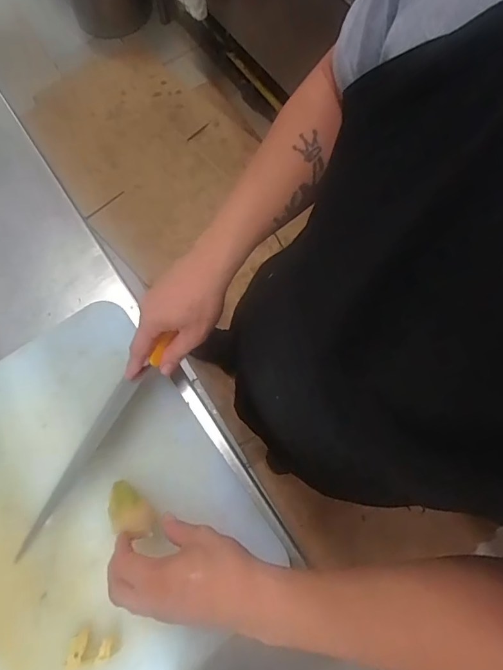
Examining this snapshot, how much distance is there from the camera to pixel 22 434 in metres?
0.494

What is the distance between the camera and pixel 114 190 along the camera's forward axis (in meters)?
1.543

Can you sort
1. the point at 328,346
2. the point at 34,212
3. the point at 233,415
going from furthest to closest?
the point at 233,415
the point at 34,212
the point at 328,346

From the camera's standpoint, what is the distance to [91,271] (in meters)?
0.582

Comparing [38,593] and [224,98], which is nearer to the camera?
[38,593]

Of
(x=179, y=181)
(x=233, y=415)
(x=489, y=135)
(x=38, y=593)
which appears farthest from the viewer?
(x=179, y=181)

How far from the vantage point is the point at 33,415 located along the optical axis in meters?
0.497

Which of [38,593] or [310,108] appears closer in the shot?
[310,108]

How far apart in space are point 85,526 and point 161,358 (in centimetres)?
19.3

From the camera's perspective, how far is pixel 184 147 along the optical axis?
1.607 metres

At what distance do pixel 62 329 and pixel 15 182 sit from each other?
0.289 meters

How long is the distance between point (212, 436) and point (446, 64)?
0.434 metres

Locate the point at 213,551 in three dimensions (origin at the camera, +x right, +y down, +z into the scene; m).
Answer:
(-0.034, 0.187, 0.386)

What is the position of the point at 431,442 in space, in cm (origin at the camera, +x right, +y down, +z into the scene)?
(10.9, 6.5, 27.4)

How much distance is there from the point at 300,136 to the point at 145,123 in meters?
1.368

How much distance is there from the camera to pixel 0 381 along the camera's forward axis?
0.497 metres

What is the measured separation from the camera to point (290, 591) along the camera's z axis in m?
0.353

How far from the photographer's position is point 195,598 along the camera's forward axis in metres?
0.361

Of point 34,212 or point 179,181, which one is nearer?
point 34,212

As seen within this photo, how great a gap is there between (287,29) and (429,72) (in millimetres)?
1366

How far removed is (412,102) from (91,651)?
1.751ft

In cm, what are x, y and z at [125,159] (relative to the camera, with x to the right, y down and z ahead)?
(-46.6, -65.1, 152.9)

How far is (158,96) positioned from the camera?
1.646m
